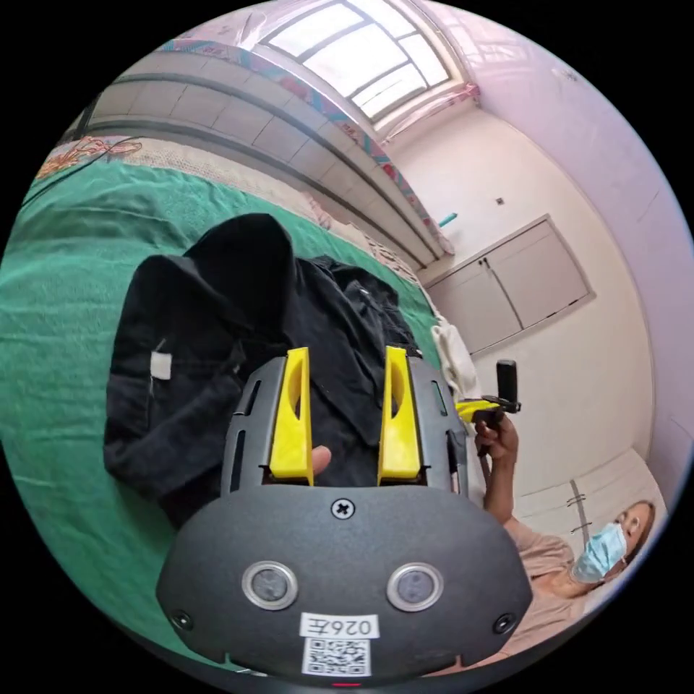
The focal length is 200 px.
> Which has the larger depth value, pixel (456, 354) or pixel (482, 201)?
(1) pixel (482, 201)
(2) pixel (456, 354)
1
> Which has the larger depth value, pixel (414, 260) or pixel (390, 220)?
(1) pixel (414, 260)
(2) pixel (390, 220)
1
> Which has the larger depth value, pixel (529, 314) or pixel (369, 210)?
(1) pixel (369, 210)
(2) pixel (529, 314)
2
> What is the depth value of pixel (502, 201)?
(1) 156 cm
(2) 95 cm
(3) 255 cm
1
